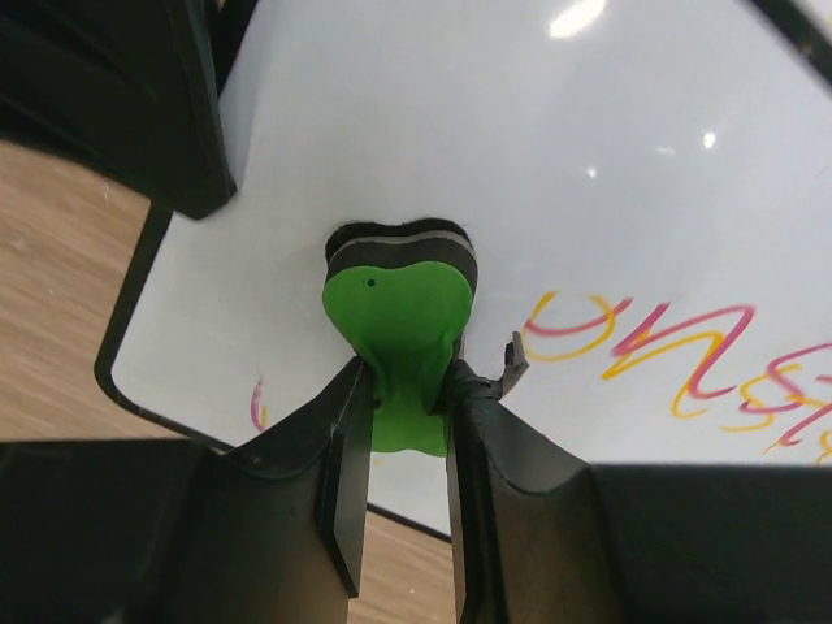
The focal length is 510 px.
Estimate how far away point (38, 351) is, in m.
0.193
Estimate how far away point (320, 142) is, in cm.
12.5
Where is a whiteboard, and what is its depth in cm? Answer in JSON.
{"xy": [628, 155], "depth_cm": 11.9}
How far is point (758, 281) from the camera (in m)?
0.134
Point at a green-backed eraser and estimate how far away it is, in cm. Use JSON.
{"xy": [399, 289], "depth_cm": 11.9}
